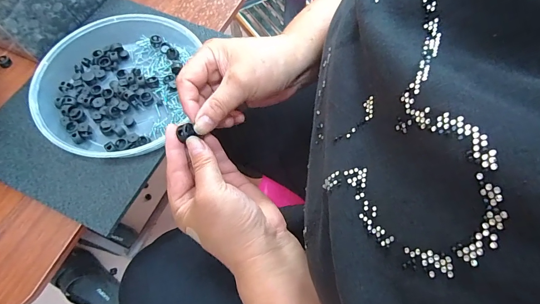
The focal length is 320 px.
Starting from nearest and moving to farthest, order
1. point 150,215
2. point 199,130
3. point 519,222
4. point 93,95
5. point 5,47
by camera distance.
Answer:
point 519,222 → point 199,130 → point 93,95 → point 5,47 → point 150,215

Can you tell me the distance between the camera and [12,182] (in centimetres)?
42.6

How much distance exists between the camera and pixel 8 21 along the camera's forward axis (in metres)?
0.543

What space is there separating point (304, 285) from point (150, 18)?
1.471ft

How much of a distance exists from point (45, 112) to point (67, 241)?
18.9 centimetres

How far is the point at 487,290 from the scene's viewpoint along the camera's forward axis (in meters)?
0.097

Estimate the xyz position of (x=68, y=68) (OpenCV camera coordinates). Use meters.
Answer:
(-0.302, -0.126, 0.482)

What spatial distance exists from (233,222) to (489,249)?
0.177 m

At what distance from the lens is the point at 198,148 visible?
0.278m

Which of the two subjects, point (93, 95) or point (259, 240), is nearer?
point (259, 240)

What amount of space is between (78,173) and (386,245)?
420 millimetres

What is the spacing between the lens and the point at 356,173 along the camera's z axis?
0.514 feet

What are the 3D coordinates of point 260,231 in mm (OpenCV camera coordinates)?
(-7, 62, 253)

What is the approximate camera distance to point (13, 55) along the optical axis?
53.7 centimetres

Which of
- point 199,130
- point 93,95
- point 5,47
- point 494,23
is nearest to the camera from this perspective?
point 494,23

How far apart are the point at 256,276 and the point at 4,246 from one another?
0.359m

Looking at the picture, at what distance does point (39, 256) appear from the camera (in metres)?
0.395

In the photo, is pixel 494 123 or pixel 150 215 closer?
pixel 494 123

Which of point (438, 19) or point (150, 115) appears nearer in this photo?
point (438, 19)

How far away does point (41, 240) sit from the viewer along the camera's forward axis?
403mm

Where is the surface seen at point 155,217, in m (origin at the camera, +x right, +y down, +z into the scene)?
(-0.313, 0.180, 0.878)

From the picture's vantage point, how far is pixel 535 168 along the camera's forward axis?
94 millimetres
